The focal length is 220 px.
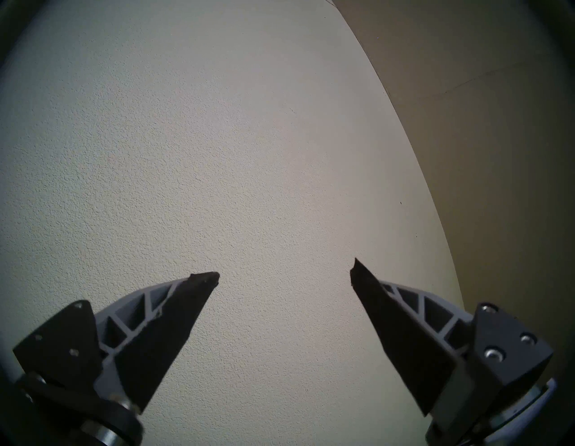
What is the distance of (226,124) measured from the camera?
43.1 centimetres

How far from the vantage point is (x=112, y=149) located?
279mm

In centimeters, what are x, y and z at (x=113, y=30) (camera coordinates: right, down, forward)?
(-31.8, -35.0, 29.5)

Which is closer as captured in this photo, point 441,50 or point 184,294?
point 184,294

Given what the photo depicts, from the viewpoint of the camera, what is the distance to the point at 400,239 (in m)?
0.917

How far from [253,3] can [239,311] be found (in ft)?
3.070

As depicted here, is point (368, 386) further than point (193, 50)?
Yes

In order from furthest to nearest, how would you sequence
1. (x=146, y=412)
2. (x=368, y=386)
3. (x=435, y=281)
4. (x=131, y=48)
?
(x=435, y=281)
(x=368, y=386)
(x=131, y=48)
(x=146, y=412)

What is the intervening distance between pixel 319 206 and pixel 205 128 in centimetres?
32.7

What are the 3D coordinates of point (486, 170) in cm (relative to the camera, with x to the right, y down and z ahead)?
(139.7, -33.4, 128.7)

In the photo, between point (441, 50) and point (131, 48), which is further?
point (441, 50)

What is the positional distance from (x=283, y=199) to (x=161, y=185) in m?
0.252

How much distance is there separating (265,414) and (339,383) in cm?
21.6

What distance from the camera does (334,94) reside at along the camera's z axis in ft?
2.715

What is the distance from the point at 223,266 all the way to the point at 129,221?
15.5 centimetres

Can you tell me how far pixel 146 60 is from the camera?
338 mm

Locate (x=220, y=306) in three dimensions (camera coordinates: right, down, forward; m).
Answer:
(-0.100, 0.139, 0.334)

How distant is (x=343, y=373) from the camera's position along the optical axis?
0.482m

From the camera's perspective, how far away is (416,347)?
0.065 meters

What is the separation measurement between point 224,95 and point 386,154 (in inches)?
35.74

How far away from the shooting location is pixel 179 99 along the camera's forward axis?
0.370 metres

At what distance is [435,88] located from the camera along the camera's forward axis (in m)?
1.287

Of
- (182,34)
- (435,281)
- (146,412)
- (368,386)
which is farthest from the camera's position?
(435,281)
